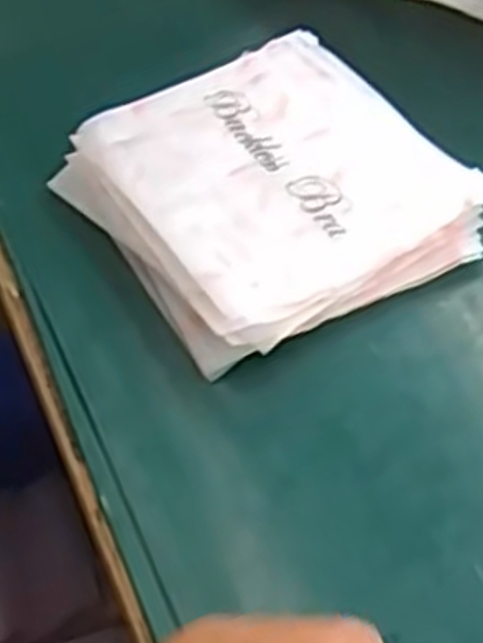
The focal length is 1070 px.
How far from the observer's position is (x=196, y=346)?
0.52 m

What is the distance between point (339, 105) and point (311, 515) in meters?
0.25

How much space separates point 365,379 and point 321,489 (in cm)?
6.5

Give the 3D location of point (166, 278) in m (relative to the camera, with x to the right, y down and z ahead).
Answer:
(-0.037, -0.022, 0.538)

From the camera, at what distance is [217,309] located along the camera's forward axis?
0.50 meters

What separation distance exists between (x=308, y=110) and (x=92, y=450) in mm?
230

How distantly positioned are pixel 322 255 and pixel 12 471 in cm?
89.8

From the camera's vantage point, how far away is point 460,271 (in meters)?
0.54

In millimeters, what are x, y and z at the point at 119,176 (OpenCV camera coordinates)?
(-66, -79, 573)

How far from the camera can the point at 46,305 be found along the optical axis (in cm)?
56.2

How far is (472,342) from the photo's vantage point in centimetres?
51.1

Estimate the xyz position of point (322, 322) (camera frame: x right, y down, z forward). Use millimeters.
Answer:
(39, 0, 517)

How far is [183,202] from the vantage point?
55.7 centimetres

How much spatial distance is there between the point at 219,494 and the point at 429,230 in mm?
168

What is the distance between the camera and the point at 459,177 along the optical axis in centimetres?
53.9

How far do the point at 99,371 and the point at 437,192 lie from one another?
0.625ft

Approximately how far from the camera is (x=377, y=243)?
528 mm

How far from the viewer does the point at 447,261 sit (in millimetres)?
532
